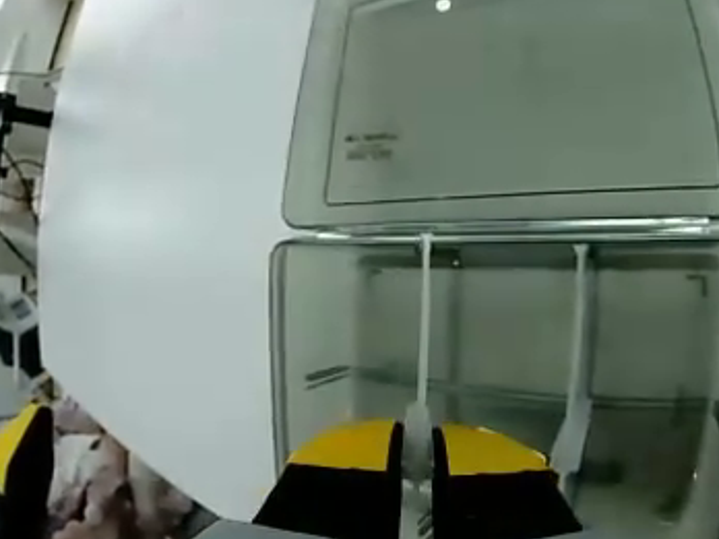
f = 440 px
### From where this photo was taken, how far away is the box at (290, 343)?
Depth: 16.5 centimetres.

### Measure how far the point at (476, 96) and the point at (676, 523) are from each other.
Close to 18.1 centimetres.

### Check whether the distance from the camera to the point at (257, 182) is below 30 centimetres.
Yes

